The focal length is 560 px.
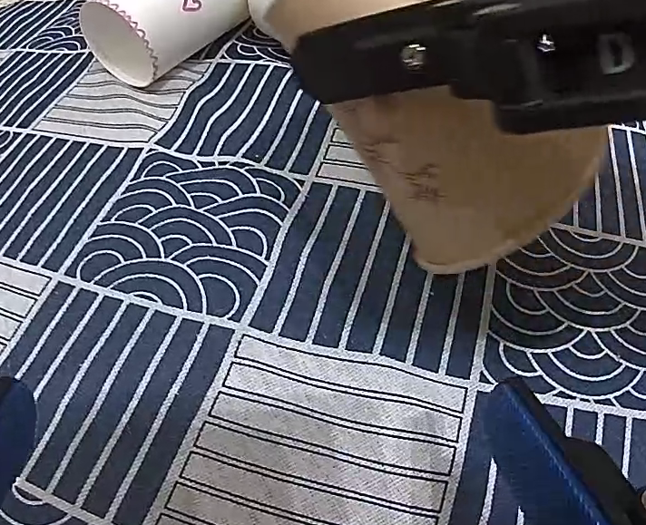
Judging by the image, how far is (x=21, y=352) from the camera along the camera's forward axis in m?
0.169

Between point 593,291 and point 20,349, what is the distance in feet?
0.660

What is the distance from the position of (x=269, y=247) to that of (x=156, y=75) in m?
0.117

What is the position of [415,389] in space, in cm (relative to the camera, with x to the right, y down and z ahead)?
(2.8, 3.8, 16.1)

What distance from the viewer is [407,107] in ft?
0.422

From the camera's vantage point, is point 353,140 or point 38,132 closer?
point 353,140

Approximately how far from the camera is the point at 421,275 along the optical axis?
0.189 metres

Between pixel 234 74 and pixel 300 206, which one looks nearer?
pixel 300 206

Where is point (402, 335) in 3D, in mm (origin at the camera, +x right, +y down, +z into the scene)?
(25, 23, 174)

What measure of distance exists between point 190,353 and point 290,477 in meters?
0.051

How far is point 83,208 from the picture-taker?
0.694ft

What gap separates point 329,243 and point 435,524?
0.337 feet

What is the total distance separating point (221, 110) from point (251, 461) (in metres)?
0.163

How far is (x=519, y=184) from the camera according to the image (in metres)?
0.128

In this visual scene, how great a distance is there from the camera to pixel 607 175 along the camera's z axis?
0.220 m

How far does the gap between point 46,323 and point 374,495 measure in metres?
0.122

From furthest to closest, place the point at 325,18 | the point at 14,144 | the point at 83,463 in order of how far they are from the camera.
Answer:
the point at 14,144
the point at 83,463
the point at 325,18

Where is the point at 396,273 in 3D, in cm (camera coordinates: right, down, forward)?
(2.5, 0.4, 18.9)

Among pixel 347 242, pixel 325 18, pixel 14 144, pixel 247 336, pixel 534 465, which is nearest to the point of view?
pixel 534 465

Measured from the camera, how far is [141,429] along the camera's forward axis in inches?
6.08

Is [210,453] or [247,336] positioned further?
[247,336]

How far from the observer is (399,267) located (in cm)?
19.1

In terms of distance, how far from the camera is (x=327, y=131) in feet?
0.770
